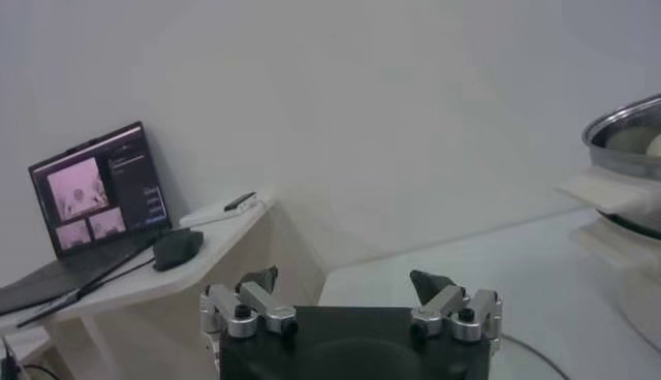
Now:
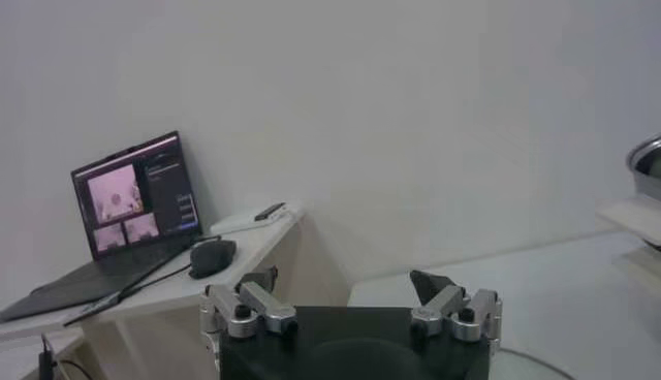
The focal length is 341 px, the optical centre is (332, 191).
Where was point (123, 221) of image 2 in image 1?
[87, 217]
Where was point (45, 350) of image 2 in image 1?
[8, 356]
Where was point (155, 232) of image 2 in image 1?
[122, 227]
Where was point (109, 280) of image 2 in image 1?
[72, 277]
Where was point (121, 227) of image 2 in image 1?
[85, 224]
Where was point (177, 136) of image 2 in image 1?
[140, 127]
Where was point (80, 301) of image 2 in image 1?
[37, 300]
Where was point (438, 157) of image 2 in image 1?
[408, 141]
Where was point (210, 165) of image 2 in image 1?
[177, 156]
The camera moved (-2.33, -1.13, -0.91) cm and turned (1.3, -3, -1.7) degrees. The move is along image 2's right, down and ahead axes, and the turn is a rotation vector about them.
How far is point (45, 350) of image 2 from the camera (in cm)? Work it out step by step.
Match in image 1: (8, 356)
Lens distortion: small
Corrected for the turn = (8, 356) rotated by (-1.3, 3, 1.7) degrees = (33, 349)
Disparity in x = 33 - 45 = -12 px
Pixels from centre = 33 - 332 = -299 px
Depth = (focal length * move right - pixels from centre * move ahead) / disparity = (341 * (-2.33) - (-299) * (-0.91)) / (-12) = (-794.53 - 272.09) / (-12) = -1066.62 / (-12) = 88.9 cm
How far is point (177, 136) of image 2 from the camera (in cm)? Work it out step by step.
Match in image 1: (140, 127)
Lens distortion: small
Corrected for the turn = (140, 127) rotated by (-1.3, 3, 1.7) degrees = (165, 131)
Disparity in x = 165 - 177 = -12 px
Pixels from centre = 165 - 332 = -167 px
Depth = (focal length * move right - pixels from centre * move ahead) / disparity = (341 * (-2.33) - (-167) * (-0.91)) / (-12) = (-794.53 - 151.97) / (-12) = -946.5 / (-12) = 78.9 cm
